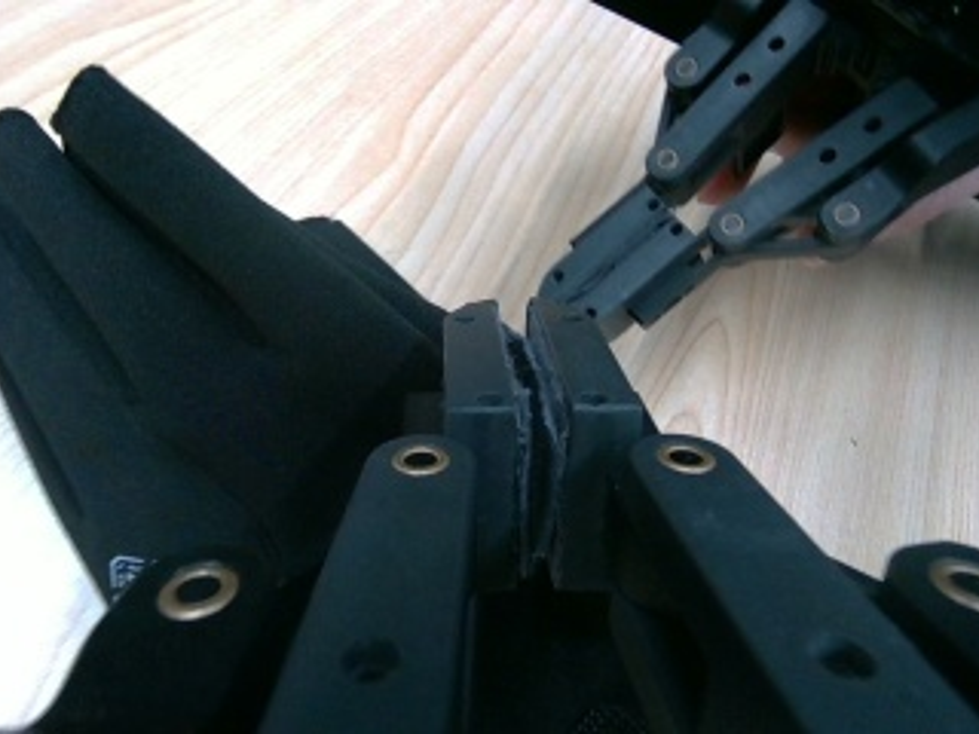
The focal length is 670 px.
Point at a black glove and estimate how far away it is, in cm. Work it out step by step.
Location: (209, 341)
Edges: (5, 392), (353, 233)
Apparent size = √((353 - 5)² + (392 - 233)²) = 383 px
Actual size ≈ 10.2 cm
Depth = focal length × actual size / apparent size = 670 × 10.2 / 383 = 17.8 cm
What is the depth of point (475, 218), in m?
0.229
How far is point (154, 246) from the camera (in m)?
0.185
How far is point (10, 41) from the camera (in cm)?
22.5
